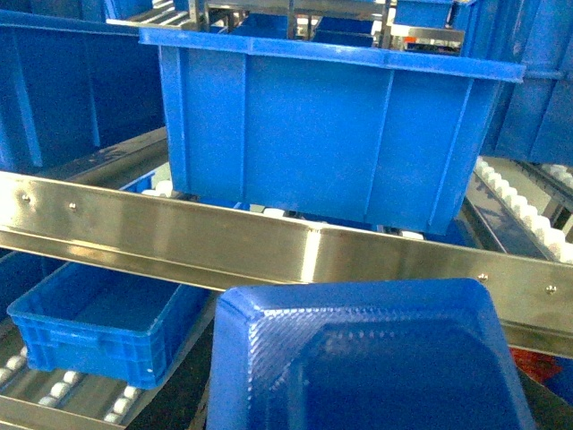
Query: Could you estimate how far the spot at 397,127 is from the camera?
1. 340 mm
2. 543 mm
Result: 1.
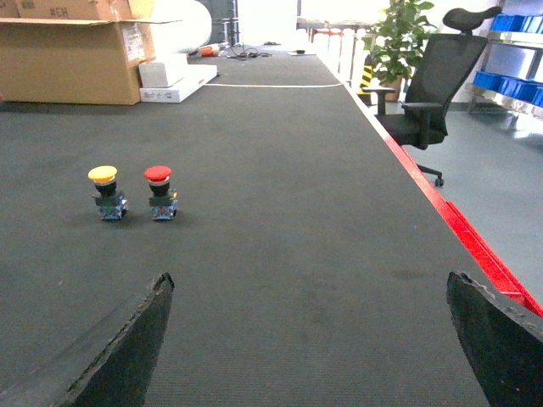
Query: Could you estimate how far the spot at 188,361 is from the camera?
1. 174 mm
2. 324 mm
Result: 2.
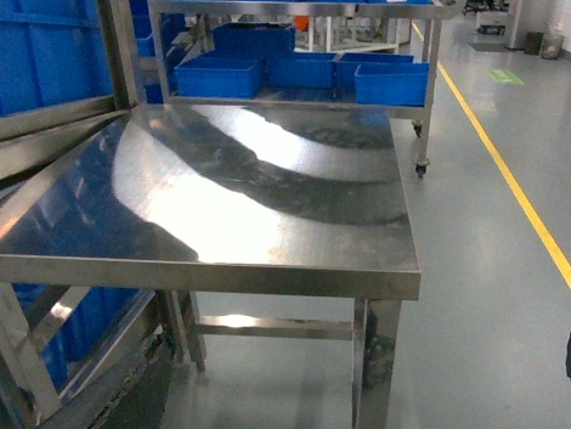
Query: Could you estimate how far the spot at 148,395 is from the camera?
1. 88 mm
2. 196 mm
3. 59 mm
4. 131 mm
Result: 1.
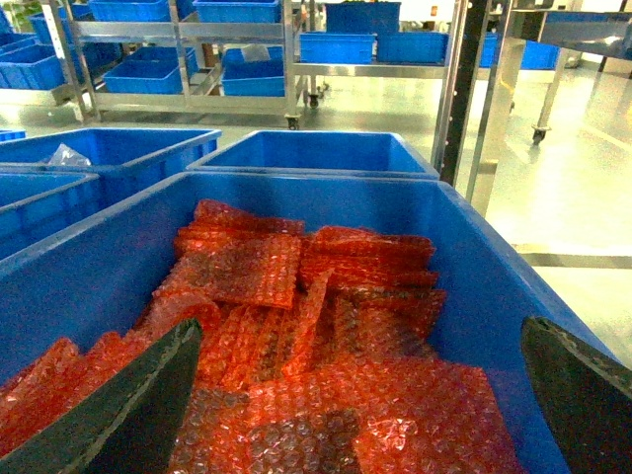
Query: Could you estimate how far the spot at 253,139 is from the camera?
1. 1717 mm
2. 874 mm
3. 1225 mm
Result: 2.
